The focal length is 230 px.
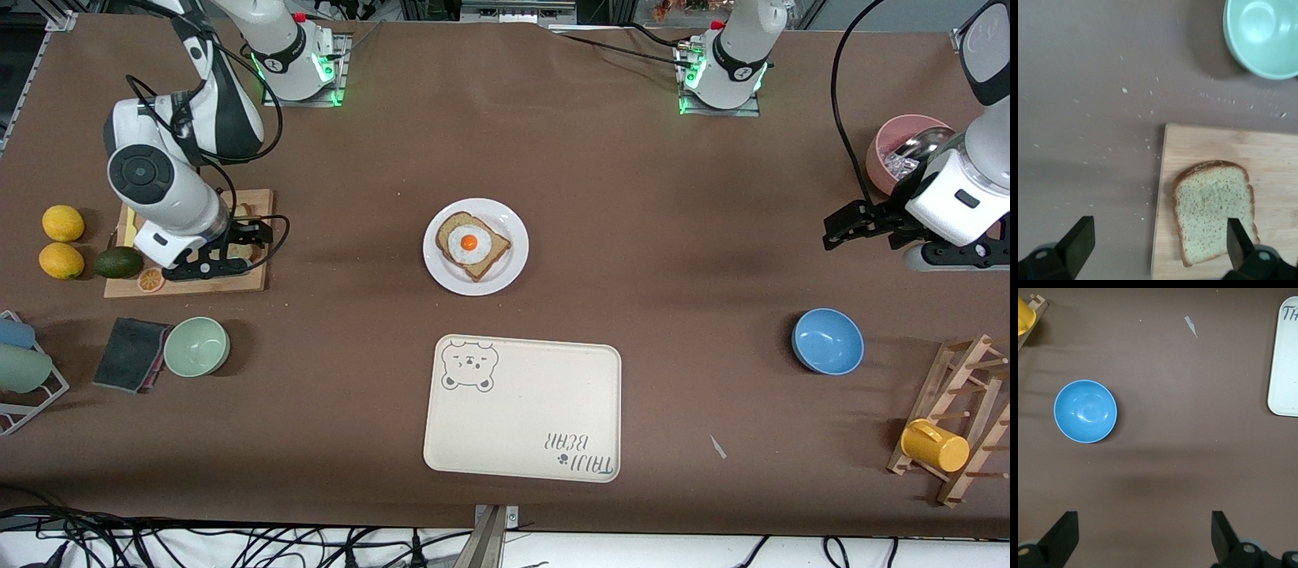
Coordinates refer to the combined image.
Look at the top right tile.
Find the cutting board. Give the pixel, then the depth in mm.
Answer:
[1281, 157], 294 mm

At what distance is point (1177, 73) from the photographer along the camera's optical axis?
0.876 ft

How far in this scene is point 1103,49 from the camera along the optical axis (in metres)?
0.254

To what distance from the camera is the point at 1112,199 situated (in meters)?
0.304

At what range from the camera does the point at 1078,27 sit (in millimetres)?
247

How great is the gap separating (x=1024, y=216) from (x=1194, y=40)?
30.4 centimetres

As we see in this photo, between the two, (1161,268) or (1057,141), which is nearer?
(1057,141)

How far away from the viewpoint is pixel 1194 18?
252 mm

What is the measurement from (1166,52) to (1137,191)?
179 mm

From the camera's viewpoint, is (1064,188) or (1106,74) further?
(1064,188)

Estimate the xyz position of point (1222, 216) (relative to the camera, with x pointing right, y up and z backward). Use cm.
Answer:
(8.7, -10.3, -29.7)

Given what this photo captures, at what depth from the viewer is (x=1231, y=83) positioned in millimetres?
275

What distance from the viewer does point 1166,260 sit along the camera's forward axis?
0.325 metres

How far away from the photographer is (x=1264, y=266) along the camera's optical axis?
93mm

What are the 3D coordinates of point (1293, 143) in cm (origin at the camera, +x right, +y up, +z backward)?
(18.3, -0.5, -29.0)

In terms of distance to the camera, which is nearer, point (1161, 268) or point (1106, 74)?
point (1106, 74)

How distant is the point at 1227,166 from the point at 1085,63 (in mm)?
206

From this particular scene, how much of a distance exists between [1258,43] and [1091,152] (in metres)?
0.237
